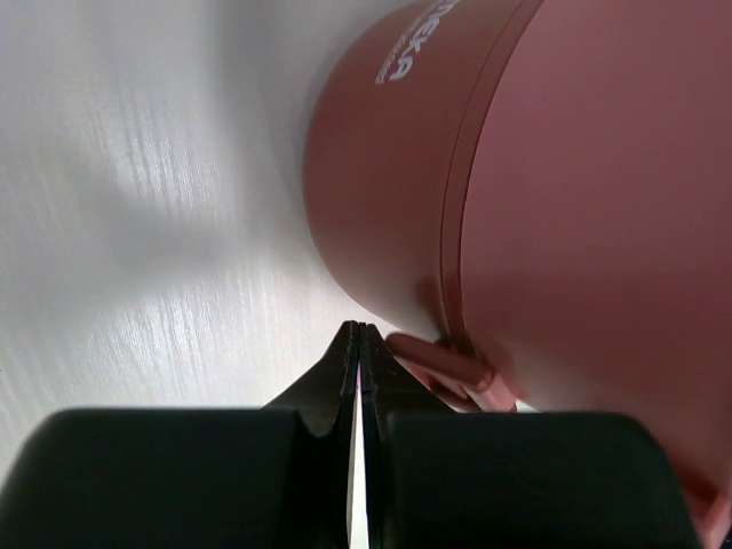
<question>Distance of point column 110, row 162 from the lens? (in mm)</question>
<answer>Close to 143mm.</answer>
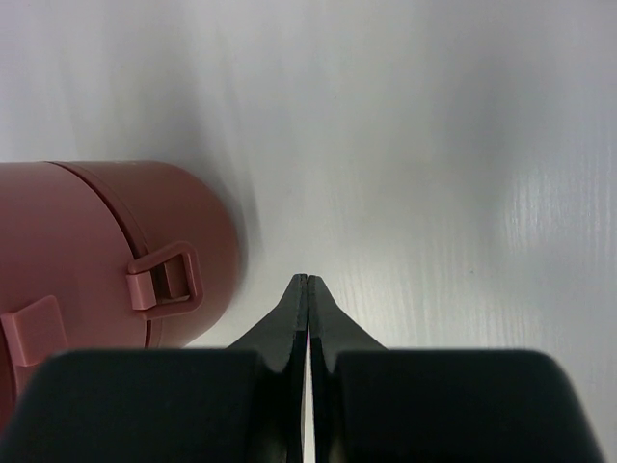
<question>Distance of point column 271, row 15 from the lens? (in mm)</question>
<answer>Close to 239mm.</answer>
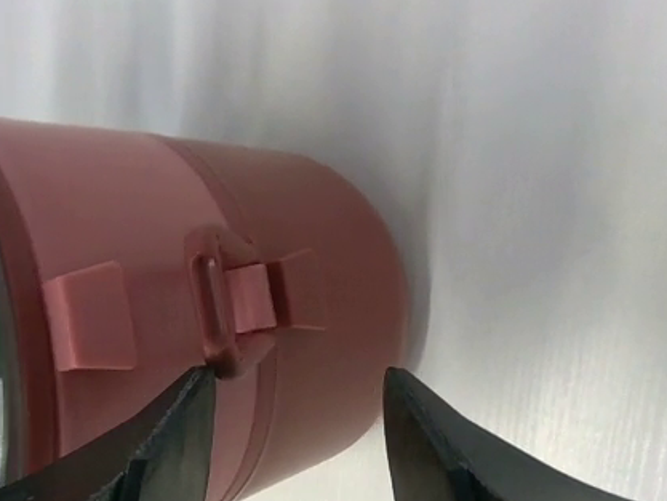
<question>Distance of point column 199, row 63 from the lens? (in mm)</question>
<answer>Close to 342mm.</answer>
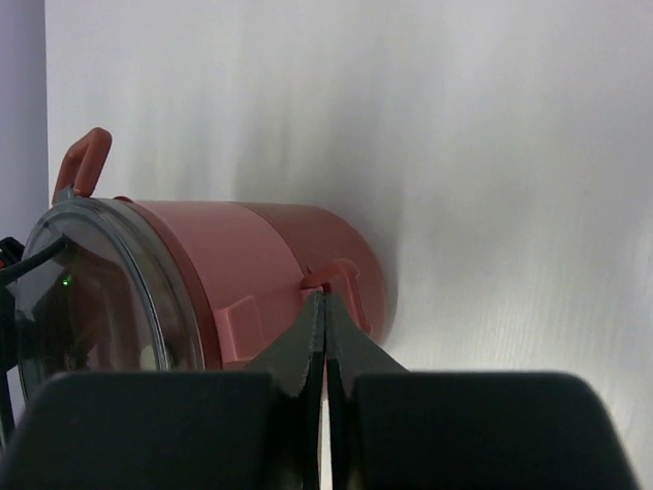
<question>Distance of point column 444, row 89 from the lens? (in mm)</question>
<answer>Close to 256mm.</answer>
